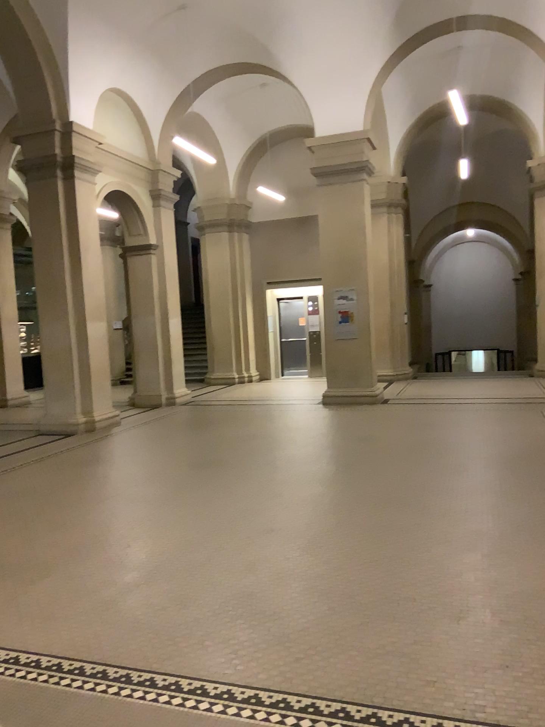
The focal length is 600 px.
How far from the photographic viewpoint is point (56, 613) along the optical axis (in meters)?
3.34

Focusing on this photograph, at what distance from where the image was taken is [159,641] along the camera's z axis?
2973 millimetres

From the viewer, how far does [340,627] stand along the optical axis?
9.91 feet

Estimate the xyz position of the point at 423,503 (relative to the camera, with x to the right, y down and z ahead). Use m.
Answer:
(1.22, 1.18, 4.83)

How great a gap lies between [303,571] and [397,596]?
640 mm

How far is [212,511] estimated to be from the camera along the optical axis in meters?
4.90

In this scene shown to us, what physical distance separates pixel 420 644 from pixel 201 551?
1736mm

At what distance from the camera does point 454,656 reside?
2.72 meters

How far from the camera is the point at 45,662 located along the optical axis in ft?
9.36

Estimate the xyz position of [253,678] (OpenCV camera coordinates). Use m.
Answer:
(-0.08, 1.41, 2.62)

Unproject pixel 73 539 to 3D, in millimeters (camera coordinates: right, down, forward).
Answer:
(-1453, 1353, 4430)

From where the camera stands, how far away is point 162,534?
4.45 meters

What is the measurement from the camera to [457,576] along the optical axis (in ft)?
11.5

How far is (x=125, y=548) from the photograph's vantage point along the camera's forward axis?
422 cm
